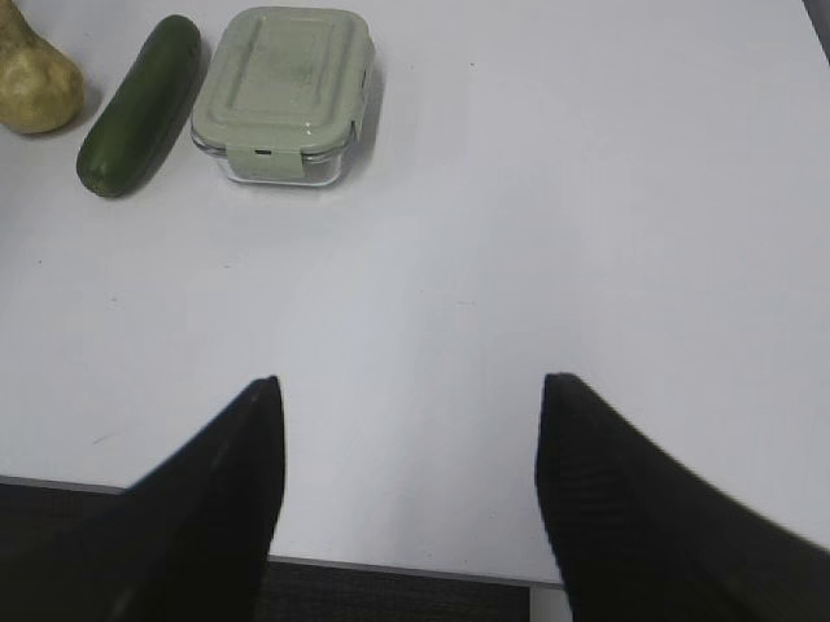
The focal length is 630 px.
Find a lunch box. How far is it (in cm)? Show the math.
Location: (287, 95)
Edges: (200, 90), (370, 101)
Span in the image = √((370 - 200)² + (101 - 90)²) = 170 px
Actual span ≈ 10.6 cm
Distance = focal length · actual span / span in the image = 630 · 10.6 / 170 = 39.3 cm
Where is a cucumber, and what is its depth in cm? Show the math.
Location: (140, 105)
Edges: (117, 91), (180, 130)
Span in the image = √((180 - 117)² + (130 - 91)²) = 74 px
Actual span ≈ 4.9 cm
Distance = focal length · actual span / span in the image = 630 · 4.9 / 74 = 41.7 cm
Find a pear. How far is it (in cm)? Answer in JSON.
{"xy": [33, 78], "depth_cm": 42.9}
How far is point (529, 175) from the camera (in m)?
0.437
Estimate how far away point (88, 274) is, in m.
0.392
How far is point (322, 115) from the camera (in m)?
0.385
